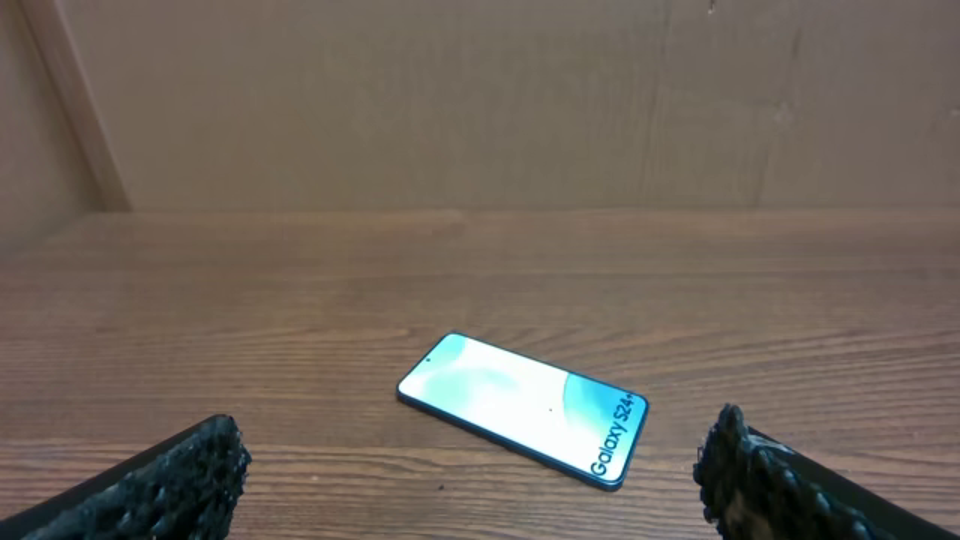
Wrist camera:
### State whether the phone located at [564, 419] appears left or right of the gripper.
right

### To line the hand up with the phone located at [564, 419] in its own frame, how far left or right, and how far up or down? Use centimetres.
5.3 right, then 14.6 down

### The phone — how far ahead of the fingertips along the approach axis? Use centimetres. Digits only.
16.3

